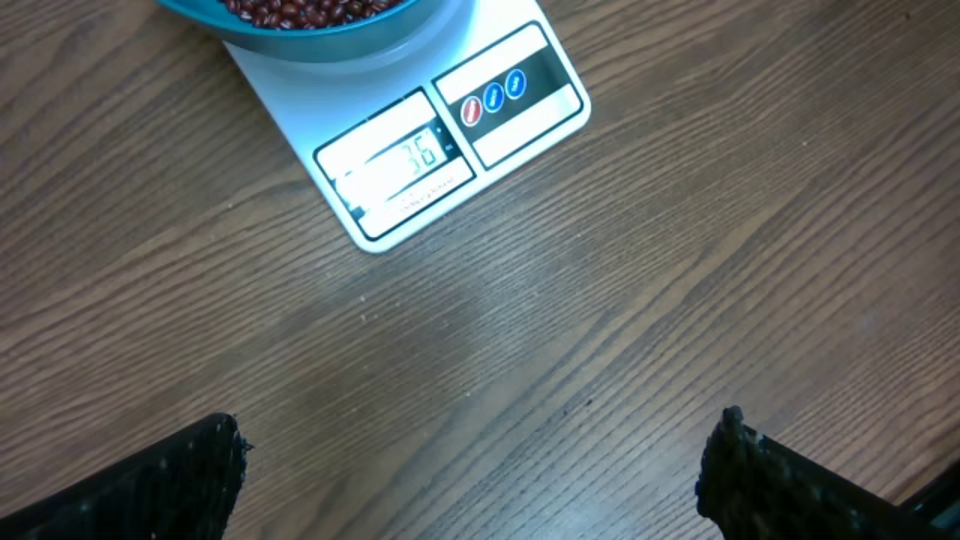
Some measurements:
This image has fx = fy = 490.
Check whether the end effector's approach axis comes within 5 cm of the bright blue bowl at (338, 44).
no
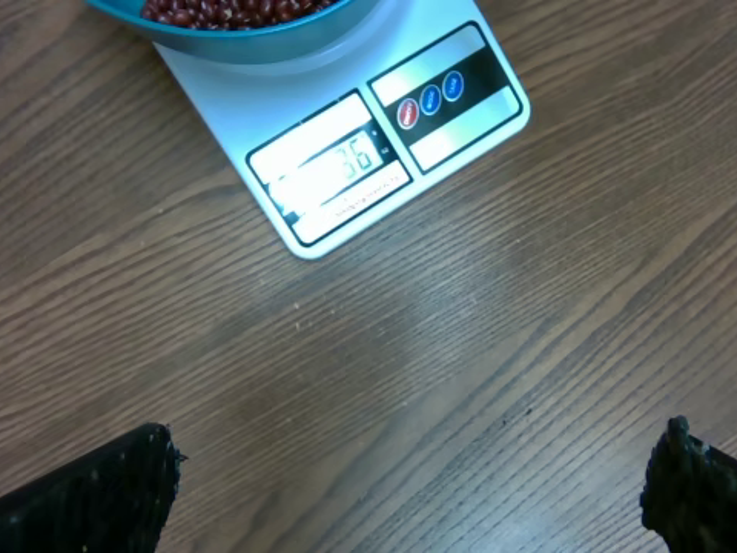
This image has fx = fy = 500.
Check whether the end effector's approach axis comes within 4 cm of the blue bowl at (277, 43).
no
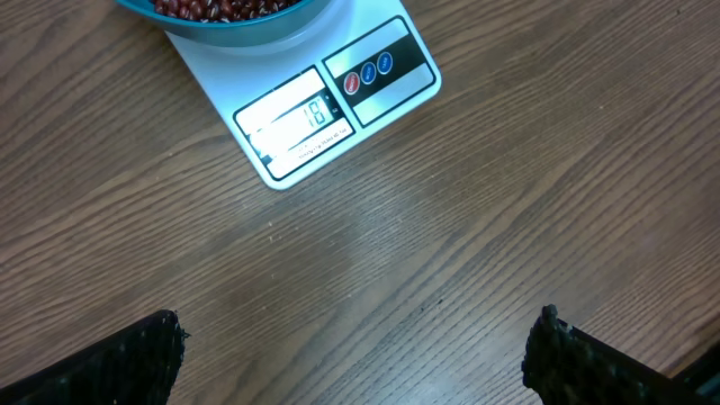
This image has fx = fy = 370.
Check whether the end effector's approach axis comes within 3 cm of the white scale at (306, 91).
no
